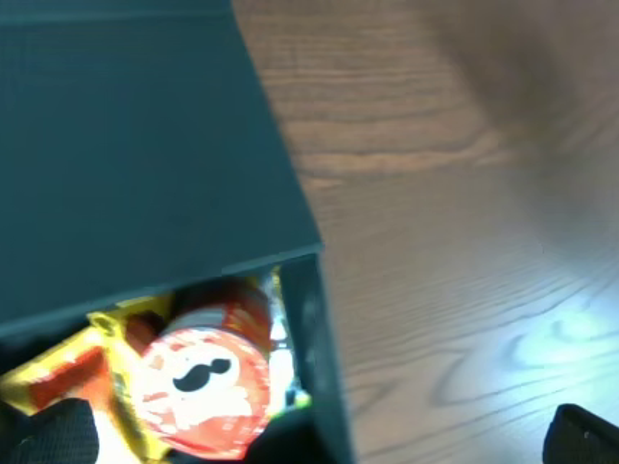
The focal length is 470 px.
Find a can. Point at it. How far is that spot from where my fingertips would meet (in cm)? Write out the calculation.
Where the fingertips would meet: pixel (312, 425), depth ~ 9.5 cm
Can: pixel (203, 396), depth ~ 23.6 cm
Ahead = object depth - fingertip depth = 23.6 - 9.5 = 14.1 cm
Right of the fingertips ~ -5.6 cm
Down from the fingertips ~ 3.5 cm
Straight-line distance = sqrt(ahead**2 + right**2 + down**2) = sqrt(14.1**2 + (-5.6)**2 + 3.5**2) = 15.6 cm
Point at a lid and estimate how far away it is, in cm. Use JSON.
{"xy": [101, 189], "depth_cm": 25.2}
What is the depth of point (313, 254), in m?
0.284
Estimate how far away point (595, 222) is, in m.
0.517
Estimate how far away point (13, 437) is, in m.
0.073
